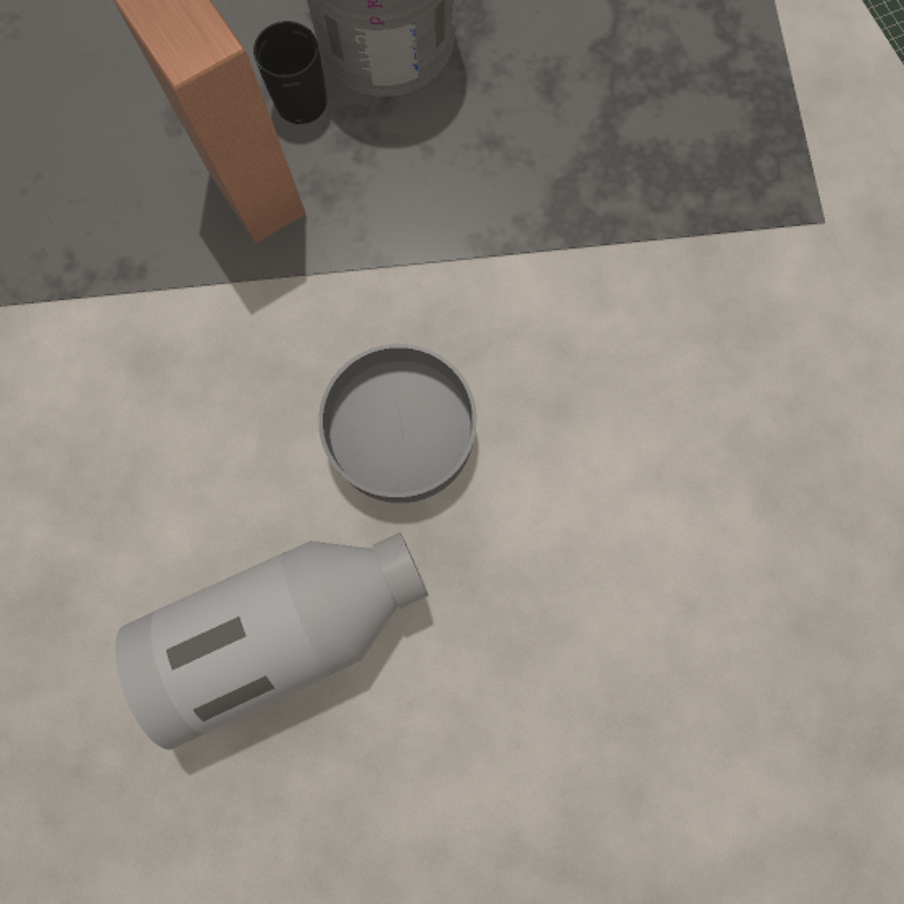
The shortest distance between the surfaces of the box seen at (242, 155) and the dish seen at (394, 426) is 9 cm.
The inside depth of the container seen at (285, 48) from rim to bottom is 3 cm.
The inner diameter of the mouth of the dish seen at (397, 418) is 7 cm.
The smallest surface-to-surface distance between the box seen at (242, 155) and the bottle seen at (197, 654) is 16 cm.
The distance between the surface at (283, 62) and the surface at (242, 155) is 10 cm.
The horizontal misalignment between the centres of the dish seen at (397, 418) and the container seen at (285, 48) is 19 cm.
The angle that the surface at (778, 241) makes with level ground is 0 deg.
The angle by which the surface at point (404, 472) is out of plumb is 90 deg.
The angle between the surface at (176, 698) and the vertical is 67 deg.
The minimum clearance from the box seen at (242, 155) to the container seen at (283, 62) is 2 cm.
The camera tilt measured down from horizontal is 78 deg.
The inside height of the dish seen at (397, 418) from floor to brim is 2 cm.
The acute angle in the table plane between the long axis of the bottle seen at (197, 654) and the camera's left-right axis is 25 deg.
